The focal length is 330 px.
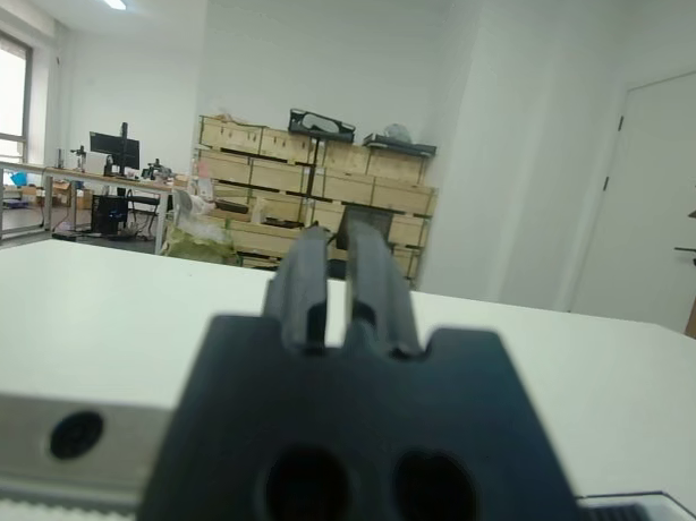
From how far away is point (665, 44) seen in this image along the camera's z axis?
2.352 meters

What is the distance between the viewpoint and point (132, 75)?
344.8 cm

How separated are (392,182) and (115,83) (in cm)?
315.1

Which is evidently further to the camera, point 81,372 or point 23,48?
point 23,48

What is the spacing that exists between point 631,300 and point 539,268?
2.437ft

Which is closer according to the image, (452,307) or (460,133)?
(452,307)

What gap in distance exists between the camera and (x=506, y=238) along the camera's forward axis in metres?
2.985

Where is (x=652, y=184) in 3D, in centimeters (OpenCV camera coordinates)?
(210.5, -53.0, 234.3)

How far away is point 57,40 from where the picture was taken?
3384 mm

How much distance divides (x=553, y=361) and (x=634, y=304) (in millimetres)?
2499

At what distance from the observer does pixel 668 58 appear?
7.628 feet

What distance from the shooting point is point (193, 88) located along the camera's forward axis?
3.487m

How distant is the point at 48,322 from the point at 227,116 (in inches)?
129.95

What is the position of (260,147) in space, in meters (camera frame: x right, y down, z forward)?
(-0.815, -1.046, 3.070)

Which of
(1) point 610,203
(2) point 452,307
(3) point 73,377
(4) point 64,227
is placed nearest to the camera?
(3) point 73,377

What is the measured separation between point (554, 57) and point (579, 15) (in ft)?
1.278

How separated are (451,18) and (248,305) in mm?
3728

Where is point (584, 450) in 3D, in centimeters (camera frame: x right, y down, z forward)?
(19.8, 15.9, 28.2)

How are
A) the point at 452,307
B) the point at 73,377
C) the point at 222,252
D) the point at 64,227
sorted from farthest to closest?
the point at 64,227
the point at 222,252
the point at 452,307
the point at 73,377

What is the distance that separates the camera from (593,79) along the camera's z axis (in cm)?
279.2

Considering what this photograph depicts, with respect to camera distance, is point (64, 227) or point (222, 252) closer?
point (222, 252)

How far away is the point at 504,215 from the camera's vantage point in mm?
2953

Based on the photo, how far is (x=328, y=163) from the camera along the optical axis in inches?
127.18
